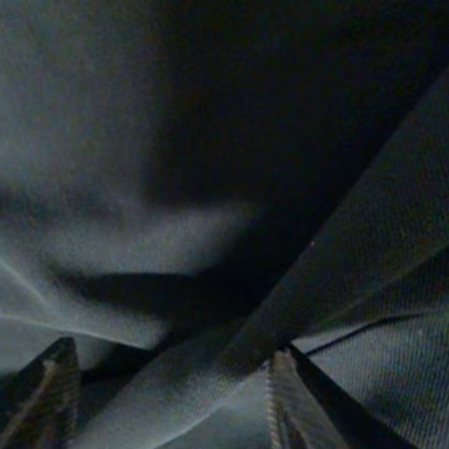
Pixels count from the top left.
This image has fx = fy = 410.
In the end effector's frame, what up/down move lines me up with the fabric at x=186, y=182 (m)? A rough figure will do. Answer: 0.03 up
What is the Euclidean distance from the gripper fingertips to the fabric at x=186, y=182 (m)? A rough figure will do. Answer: 0.05
